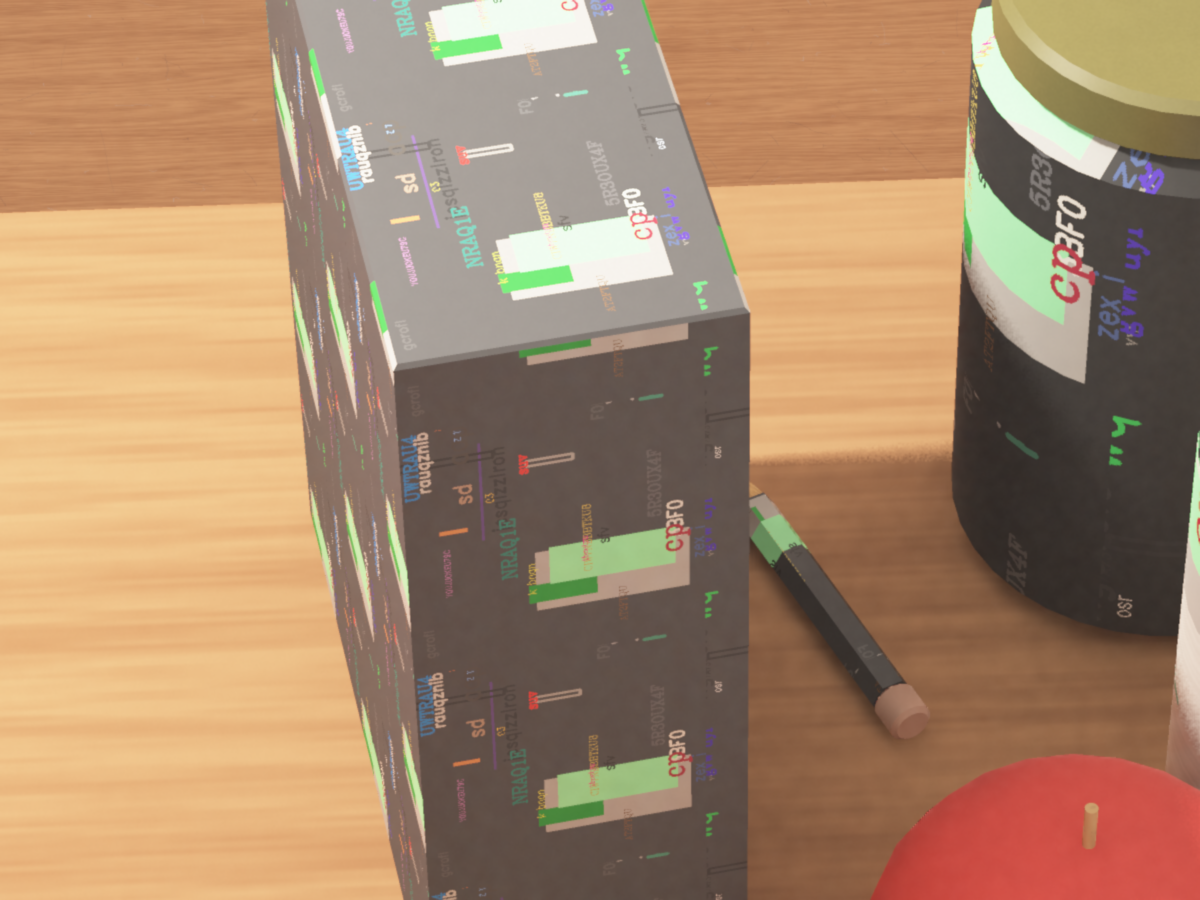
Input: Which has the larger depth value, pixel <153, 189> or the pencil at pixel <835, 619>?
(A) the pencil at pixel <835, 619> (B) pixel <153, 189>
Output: B
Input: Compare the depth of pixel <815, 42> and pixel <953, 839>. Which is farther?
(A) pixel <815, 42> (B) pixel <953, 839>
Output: A
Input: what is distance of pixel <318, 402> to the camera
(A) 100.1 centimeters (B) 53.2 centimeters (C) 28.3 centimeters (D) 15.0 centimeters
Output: A
